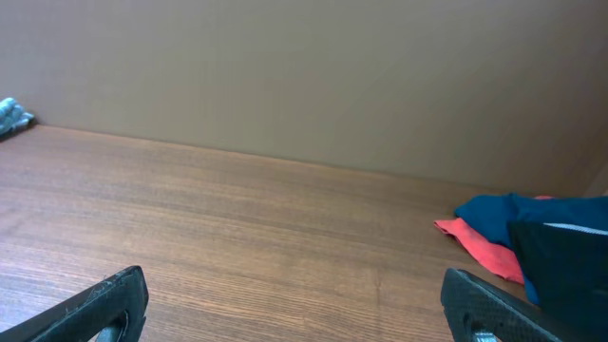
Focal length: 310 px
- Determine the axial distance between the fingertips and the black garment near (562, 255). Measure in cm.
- around 21.6 centimetres
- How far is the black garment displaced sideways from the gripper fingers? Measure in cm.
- right by 30.7 centimetres
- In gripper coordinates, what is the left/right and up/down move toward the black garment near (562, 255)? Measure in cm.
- right by 30.7 centimetres, then down by 16.9 centimetres
